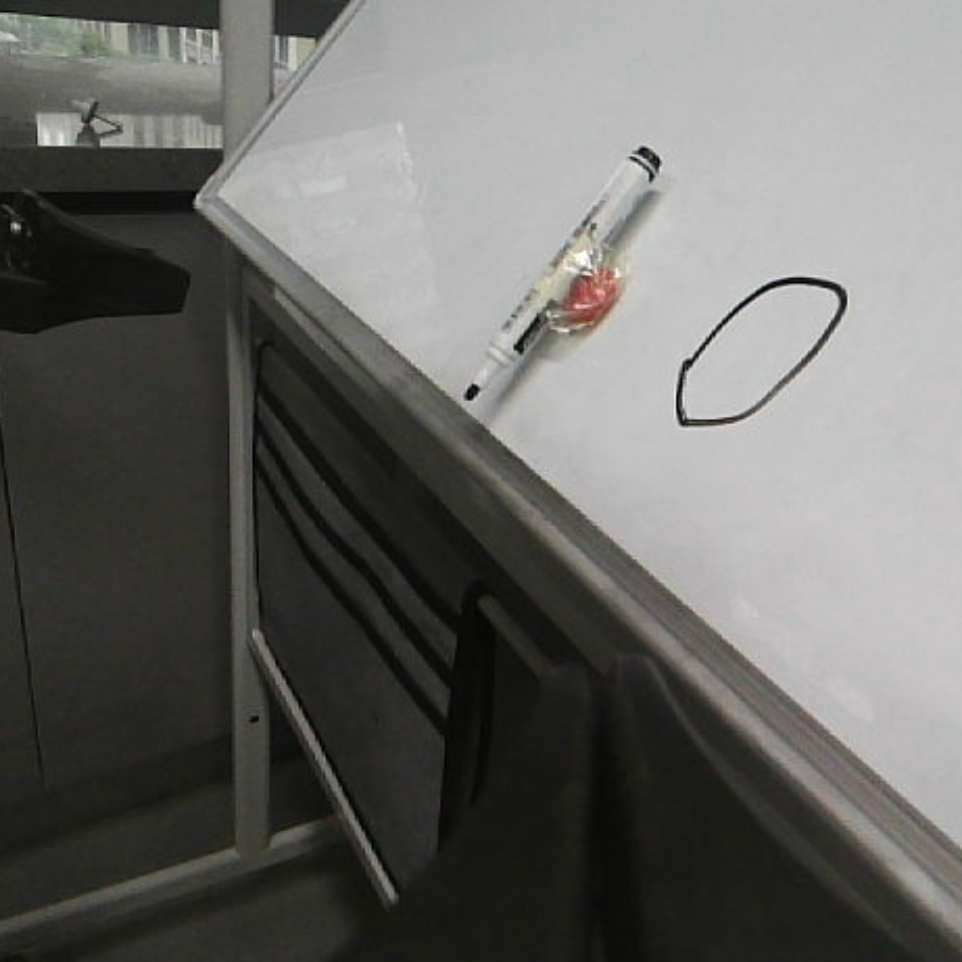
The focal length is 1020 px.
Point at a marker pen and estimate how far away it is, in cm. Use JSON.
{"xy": [637, 172], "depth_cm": 45.2}
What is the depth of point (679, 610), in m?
0.355
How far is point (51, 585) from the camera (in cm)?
109.2
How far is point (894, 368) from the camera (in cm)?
34.8
